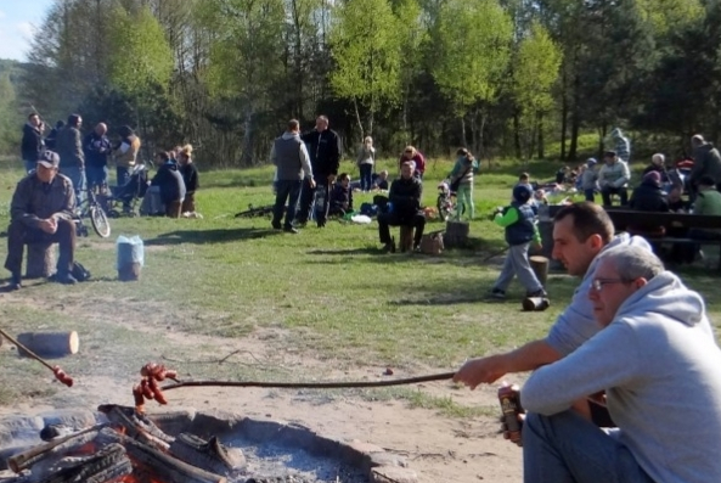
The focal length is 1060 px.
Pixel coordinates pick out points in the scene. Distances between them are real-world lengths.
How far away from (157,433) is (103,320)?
419 cm

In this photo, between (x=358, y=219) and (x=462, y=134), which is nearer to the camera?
(x=358, y=219)

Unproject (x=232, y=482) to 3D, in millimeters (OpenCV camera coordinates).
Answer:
(-579, 1091, 4760)

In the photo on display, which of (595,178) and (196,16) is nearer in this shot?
(196,16)

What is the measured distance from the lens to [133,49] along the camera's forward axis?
24.6m

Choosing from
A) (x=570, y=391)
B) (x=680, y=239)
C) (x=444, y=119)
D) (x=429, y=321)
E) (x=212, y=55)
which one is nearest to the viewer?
(x=570, y=391)

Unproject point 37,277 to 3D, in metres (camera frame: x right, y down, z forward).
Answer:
(-3.36, 0.38, 10.97)

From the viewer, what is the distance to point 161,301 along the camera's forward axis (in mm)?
9803

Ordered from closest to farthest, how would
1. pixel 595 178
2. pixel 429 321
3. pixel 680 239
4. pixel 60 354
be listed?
1. pixel 60 354
2. pixel 429 321
3. pixel 680 239
4. pixel 595 178

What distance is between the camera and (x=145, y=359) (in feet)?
23.3

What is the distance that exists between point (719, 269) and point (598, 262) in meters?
11.0

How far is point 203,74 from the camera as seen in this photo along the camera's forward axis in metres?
20.5

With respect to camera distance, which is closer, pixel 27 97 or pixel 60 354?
pixel 60 354

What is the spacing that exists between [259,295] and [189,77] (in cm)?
1355

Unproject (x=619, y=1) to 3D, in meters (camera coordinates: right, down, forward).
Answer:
(8.89, -8.21, 37.20)

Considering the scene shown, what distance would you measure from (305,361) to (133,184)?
12.5 meters

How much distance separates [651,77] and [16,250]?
27963 millimetres

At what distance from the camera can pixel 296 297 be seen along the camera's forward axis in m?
10.2

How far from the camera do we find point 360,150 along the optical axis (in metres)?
24.6

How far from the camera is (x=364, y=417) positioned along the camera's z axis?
18.8ft

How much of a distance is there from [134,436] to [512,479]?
5.70ft

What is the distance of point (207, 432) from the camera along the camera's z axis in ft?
17.9

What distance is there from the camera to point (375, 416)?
578cm
